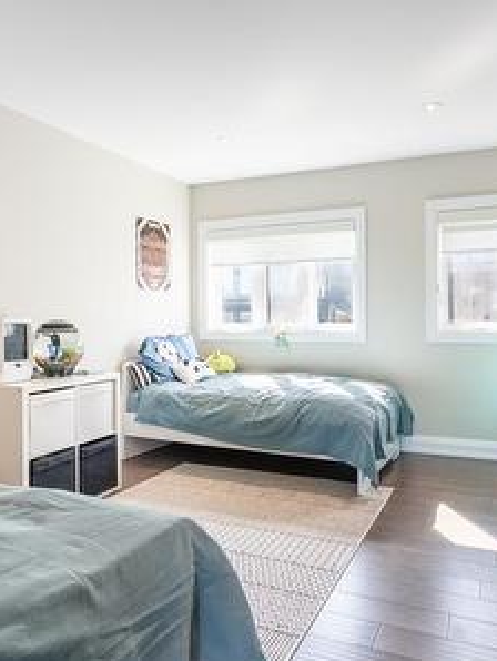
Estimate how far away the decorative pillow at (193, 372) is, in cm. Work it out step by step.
Endpoints: (172, 372), (216, 372)
Physical size: about 38.4 cm
Size in the image = 216 - 172 = 44 px
Focal length: about 500 px
Distance = focal length * physical size / size in the image = 500 * 38.4 / 44 = 436.4 cm
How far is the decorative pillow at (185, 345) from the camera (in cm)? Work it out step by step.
Endpoints: (165, 337), (200, 357)
Physical size: about 38.0 cm
Size in the image = sqrt((200 - 165)^2 + (357 - 337)^2) = 40 px
Distance = focal length * physical size / size in the image = 500 * 38.0 / 40 = 475.0 cm
